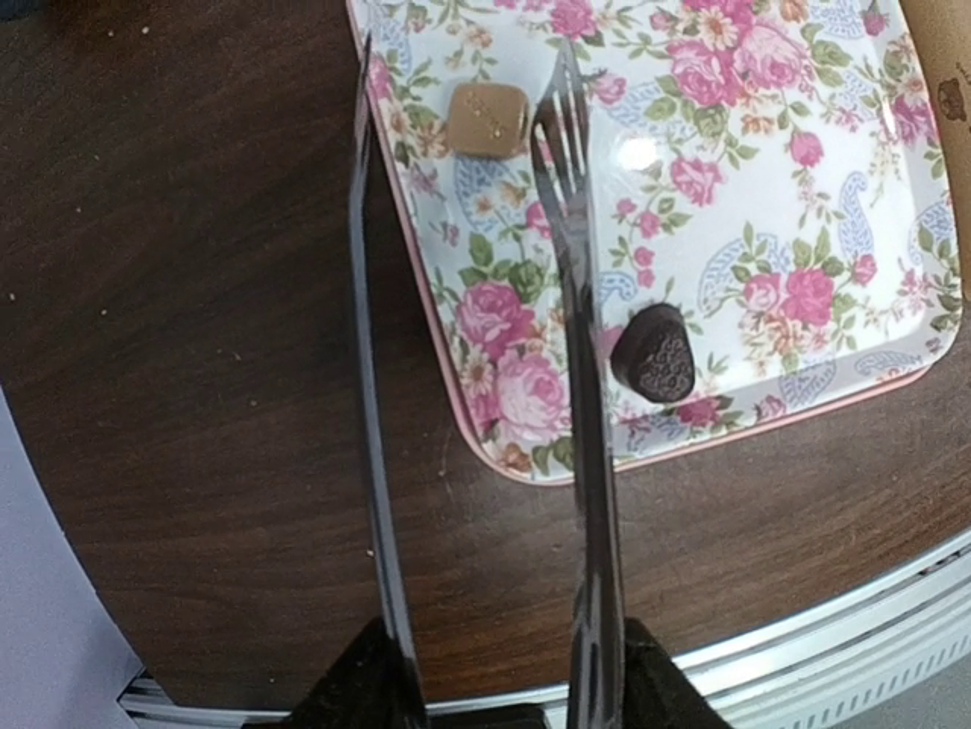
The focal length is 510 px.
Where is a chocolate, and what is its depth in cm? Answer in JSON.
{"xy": [653, 363], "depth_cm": 16.4}
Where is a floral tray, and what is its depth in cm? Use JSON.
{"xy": [769, 186], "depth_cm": 16.1}
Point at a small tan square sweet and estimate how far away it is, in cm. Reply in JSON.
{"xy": [487, 113], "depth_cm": 15.4}
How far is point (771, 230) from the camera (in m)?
0.17
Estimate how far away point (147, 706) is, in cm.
26.0
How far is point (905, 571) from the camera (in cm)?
21.2
